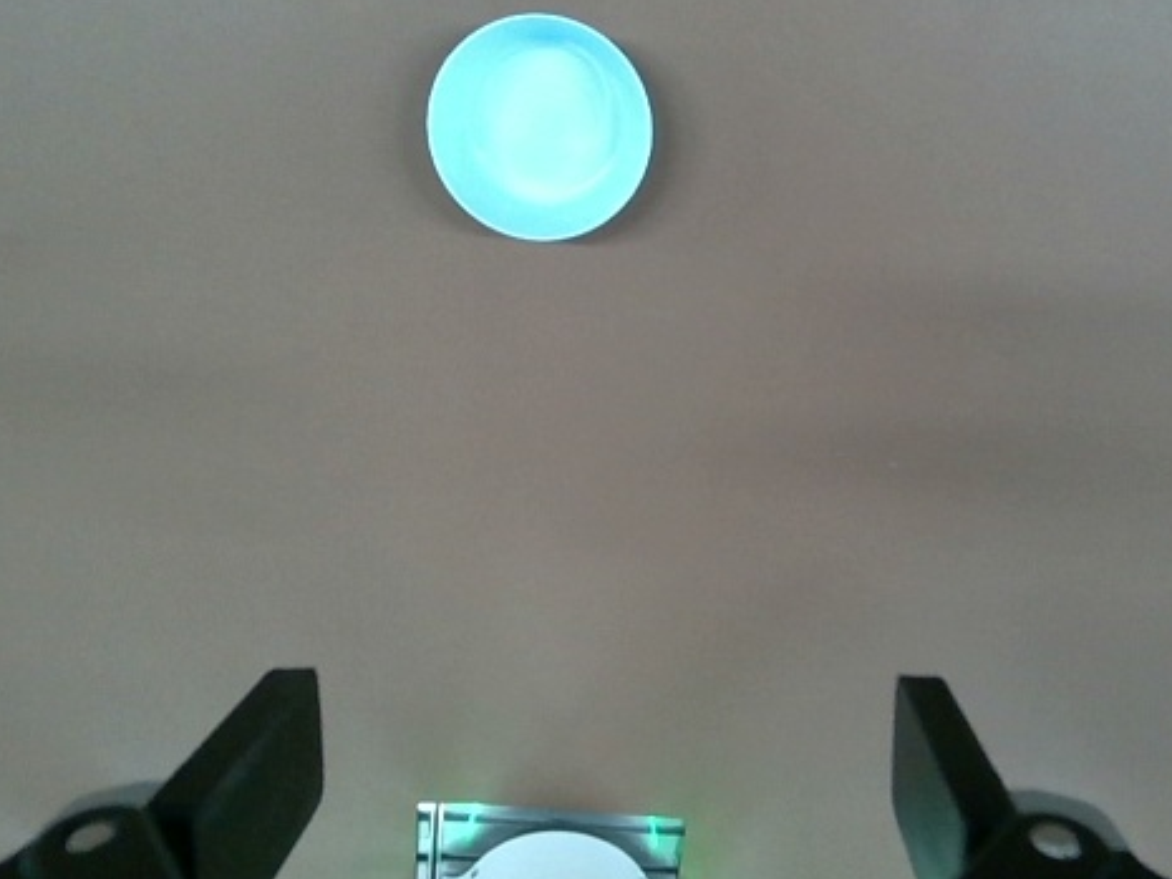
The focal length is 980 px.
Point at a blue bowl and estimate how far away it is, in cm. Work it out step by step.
Location: (538, 104)
Endpoints: (458, 45), (620, 207)
Apparent size = sqrt((620 - 458)^2 + (207 - 45)^2) = 229 px
Actual size ≈ 12.1 cm
Depth = focal length * actual size / apparent size = 980 * 12.1 / 229 = 51.8 cm
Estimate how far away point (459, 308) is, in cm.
59.3
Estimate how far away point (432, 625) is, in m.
0.659
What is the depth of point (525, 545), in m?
0.643
